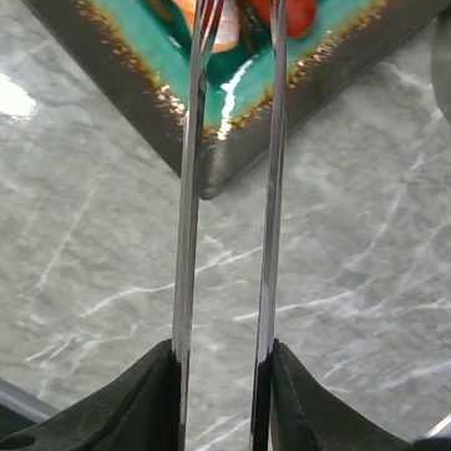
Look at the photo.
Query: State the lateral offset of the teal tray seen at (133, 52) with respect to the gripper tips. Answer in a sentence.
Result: The lateral offset of the teal tray seen at (133, 52) from the gripper fingertips is 5.0 cm left.
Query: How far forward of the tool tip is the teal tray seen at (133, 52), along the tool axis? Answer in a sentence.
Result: The approach-axis offset between the TCP and the teal tray seen at (133, 52) is 17.2 cm.
